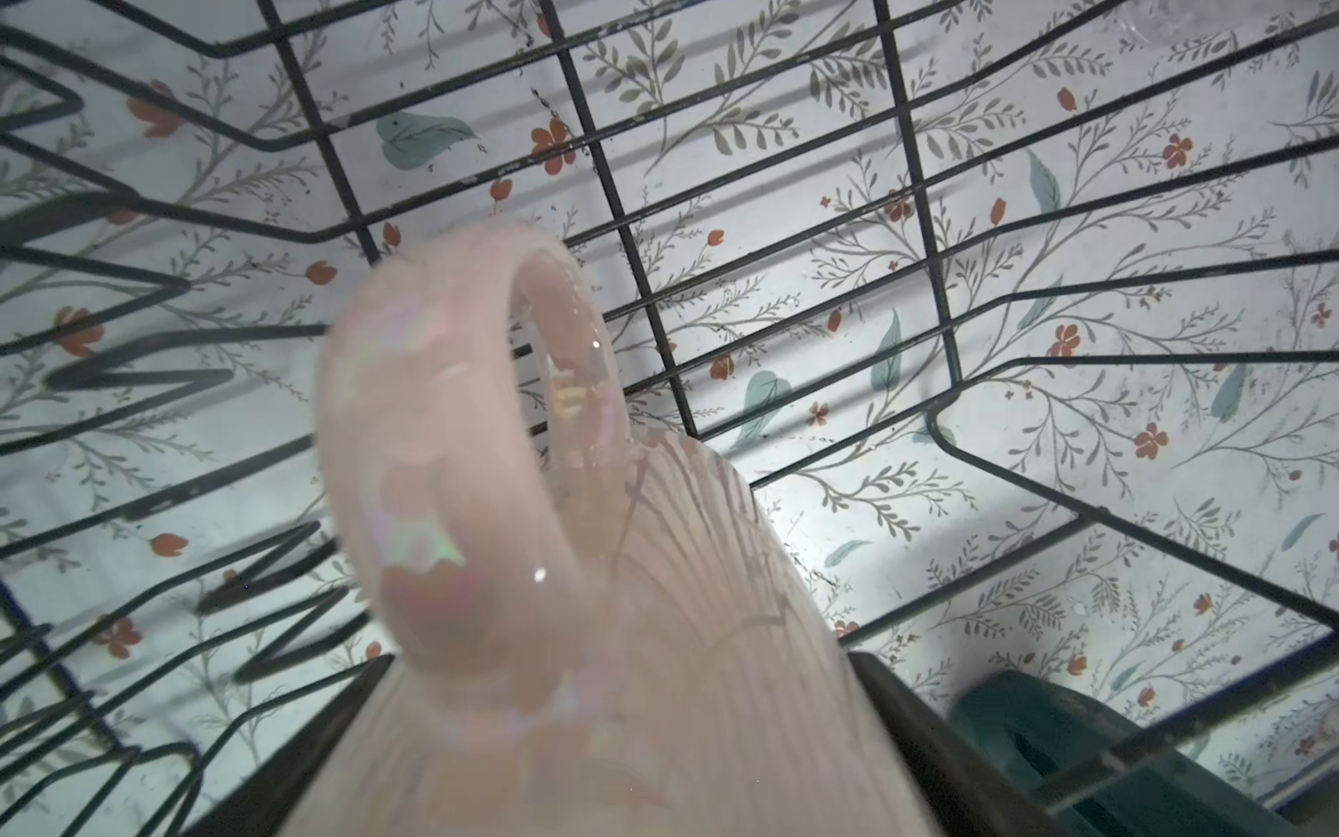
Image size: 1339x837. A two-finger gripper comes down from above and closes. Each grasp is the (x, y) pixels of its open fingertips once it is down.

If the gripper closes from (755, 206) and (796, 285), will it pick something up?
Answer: Yes

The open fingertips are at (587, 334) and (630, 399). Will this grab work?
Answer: No

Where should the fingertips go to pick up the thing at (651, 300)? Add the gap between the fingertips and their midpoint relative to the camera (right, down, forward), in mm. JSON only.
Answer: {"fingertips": [[723, 204], [782, 306]], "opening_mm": 44, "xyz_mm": [48, -58, 184]}

